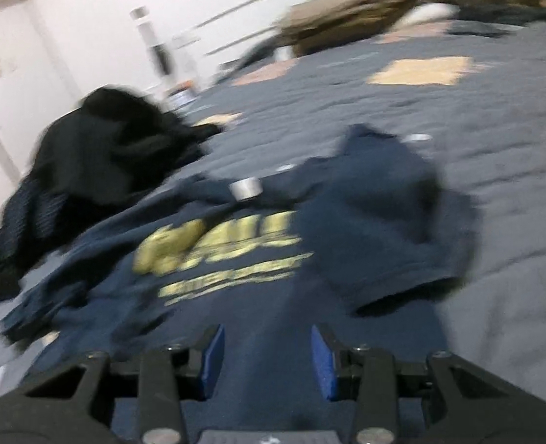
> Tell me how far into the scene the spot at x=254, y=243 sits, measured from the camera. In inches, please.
14.2
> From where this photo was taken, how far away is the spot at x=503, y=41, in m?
0.669
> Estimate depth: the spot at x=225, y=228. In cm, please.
40.3
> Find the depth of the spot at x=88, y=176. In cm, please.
60.1
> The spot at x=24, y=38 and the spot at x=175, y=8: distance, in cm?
116.5
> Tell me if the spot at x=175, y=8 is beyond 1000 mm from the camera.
Yes
